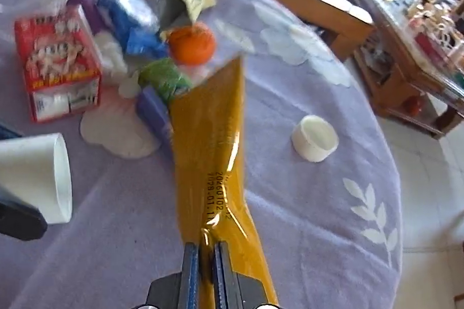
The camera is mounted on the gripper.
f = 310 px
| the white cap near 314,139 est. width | 3 cm |
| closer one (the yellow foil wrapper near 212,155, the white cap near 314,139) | the yellow foil wrapper |
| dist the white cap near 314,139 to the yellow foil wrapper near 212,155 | 12 cm |
